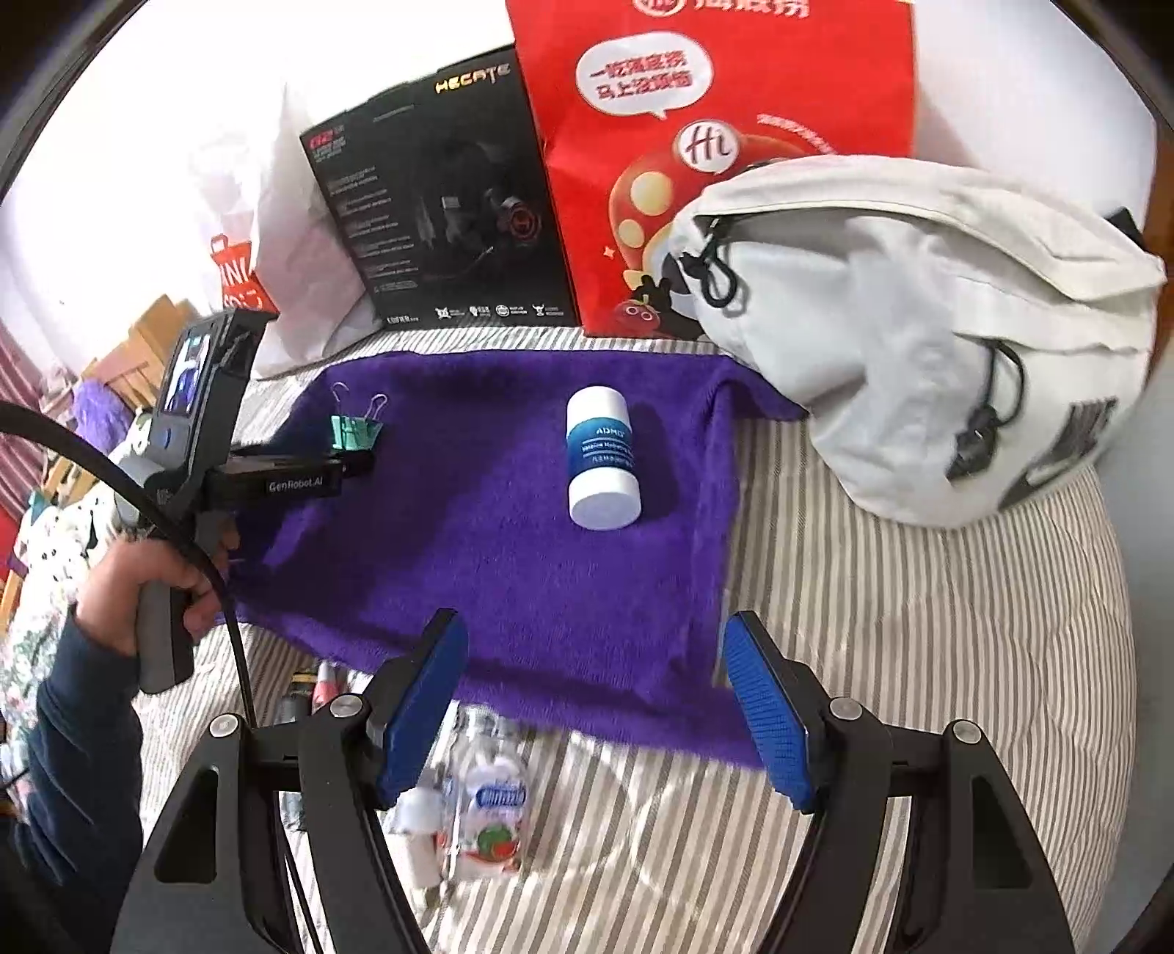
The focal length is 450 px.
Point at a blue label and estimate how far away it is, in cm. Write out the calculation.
Location: (602, 459)
Endpoints: (567, 449), (631, 443)
Size in pixels = √((631 − 567)² + (449 − 443)²) = 64 px
Physical size ≈ 3.3 cm
Distance = focal length × physical size ÷ size in pixels = 450 × 3.3 ÷ 64 = 23.2 cm
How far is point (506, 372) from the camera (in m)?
0.29
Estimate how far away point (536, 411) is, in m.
0.29
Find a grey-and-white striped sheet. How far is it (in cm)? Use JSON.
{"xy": [881, 698], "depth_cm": 16.9}
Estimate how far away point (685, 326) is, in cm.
30.3
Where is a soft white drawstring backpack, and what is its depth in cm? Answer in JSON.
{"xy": [918, 331], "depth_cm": 13.1}
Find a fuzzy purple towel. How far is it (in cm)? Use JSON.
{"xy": [514, 529], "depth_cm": 24.8}
